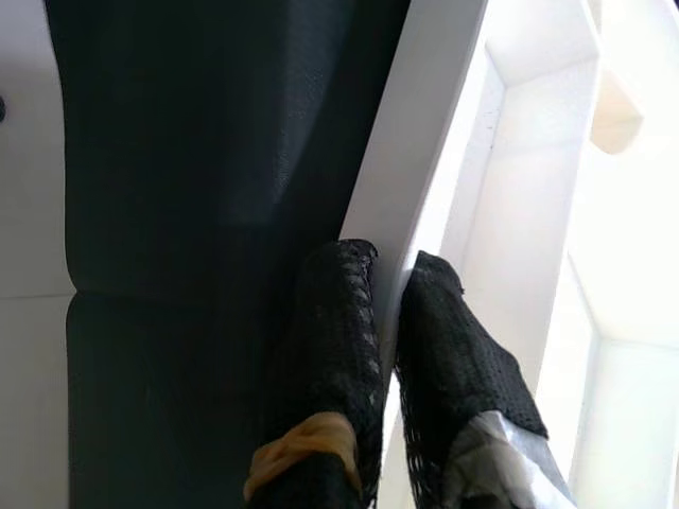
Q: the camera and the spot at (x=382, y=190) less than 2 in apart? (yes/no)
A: No
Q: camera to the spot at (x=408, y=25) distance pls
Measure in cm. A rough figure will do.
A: About 12 cm
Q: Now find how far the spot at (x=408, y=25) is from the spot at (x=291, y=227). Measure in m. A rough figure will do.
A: About 0.07 m
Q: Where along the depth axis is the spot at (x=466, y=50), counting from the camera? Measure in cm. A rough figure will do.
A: About 10 cm
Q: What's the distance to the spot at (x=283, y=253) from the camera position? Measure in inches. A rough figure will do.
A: About 4 in
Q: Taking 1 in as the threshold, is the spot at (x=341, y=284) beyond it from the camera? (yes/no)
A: Yes
